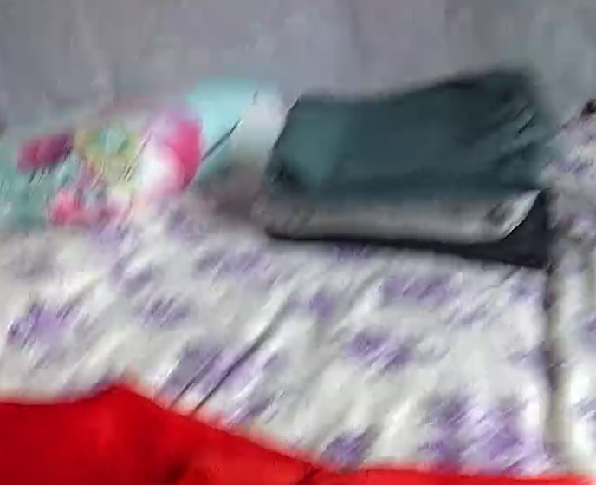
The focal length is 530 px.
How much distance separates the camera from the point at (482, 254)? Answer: around 0.436 m
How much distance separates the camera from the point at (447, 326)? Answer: around 0.328 m
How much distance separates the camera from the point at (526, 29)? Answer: around 0.659 m
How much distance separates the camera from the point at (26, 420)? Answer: around 0.229 m
